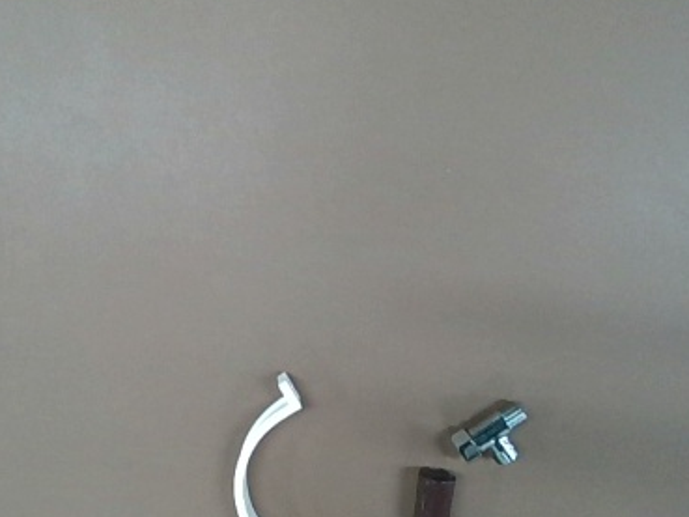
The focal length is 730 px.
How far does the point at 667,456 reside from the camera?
23.22 inches

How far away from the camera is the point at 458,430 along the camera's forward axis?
1.899 feet

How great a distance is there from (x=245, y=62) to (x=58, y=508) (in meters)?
0.40

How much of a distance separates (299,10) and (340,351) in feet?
0.87

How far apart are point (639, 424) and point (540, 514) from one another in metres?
0.10

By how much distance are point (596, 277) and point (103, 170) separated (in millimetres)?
392

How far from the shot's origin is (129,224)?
56.5 centimetres

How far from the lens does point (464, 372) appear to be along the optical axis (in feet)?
1.91

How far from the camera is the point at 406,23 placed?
561mm

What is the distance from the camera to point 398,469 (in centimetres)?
58.5

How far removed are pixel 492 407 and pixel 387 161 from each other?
21.1 cm

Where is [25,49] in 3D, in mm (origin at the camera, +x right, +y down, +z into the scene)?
(-249, -163, 552)

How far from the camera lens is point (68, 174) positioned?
1.839 ft

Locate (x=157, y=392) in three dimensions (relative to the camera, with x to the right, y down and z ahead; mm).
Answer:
(-153, 110, 575)

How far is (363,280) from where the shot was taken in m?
0.57

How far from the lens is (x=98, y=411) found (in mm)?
575

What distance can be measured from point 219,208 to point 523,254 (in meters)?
0.24

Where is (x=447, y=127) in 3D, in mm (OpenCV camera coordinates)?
(76, -98, 567)
